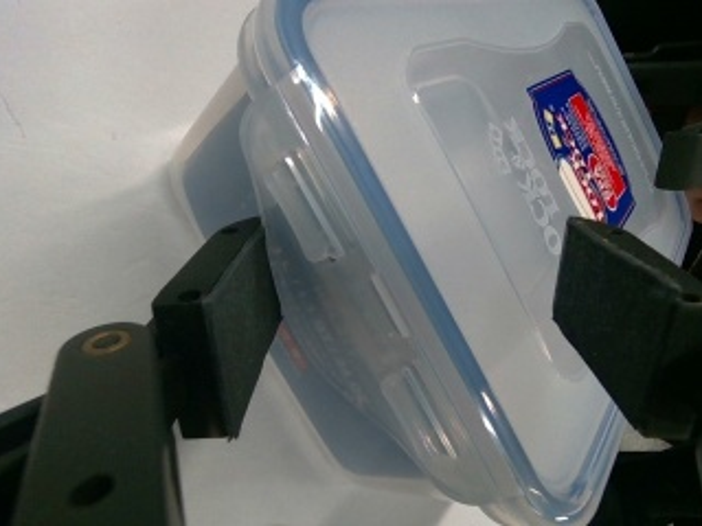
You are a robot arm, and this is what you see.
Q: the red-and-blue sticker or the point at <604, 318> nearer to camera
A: the point at <604, 318>
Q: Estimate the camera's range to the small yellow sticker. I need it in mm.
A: I don't see the small yellow sticker anywhere in the frame.
